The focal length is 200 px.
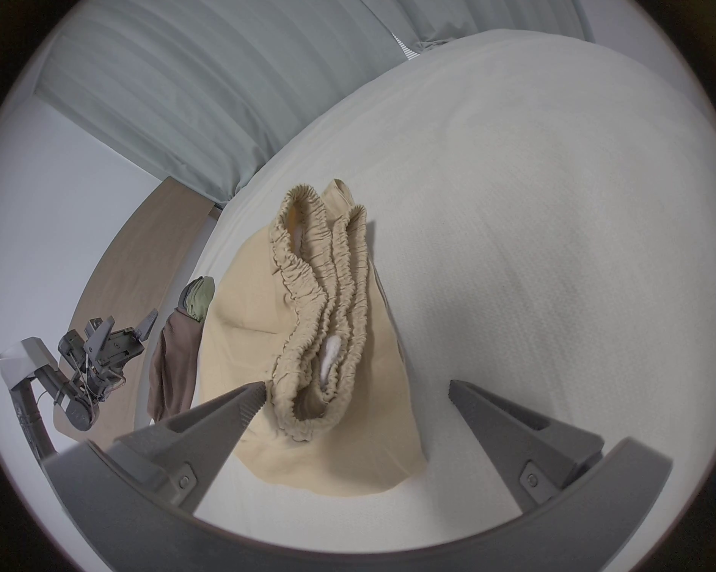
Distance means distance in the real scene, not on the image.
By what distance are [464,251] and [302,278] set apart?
0.098 metres

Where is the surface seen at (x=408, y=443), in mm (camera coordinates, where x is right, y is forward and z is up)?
(25, 80, -78)

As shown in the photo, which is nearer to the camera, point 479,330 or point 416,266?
point 479,330

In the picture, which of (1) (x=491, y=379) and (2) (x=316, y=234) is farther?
(2) (x=316, y=234)

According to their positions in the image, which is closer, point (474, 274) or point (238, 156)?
point (474, 274)

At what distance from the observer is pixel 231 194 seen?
1.093 metres

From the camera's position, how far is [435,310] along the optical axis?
10.5cm

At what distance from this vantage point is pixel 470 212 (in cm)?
11.3

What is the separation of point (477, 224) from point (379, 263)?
0.072 meters

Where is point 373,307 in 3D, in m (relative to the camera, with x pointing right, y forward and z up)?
(0.010, 0.123, -0.014)

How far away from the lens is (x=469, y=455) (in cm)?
6.4

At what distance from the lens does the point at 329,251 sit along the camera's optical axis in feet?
0.402

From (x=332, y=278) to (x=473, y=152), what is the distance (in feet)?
0.502

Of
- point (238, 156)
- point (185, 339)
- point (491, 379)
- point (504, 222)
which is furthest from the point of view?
point (238, 156)

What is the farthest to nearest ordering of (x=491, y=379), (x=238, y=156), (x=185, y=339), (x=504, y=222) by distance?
(x=238, y=156) → (x=185, y=339) → (x=504, y=222) → (x=491, y=379)

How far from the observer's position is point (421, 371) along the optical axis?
0.095 metres

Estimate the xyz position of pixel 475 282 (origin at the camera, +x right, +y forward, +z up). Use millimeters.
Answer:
(63, 97, 2)

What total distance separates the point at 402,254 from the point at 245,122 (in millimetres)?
1258

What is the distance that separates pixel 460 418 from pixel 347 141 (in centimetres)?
40.6

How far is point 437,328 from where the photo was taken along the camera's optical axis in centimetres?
10.0

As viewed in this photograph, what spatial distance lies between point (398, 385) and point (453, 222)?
0.105 meters

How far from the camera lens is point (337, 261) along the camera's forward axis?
0.406 feet

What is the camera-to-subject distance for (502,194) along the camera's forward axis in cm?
10.3
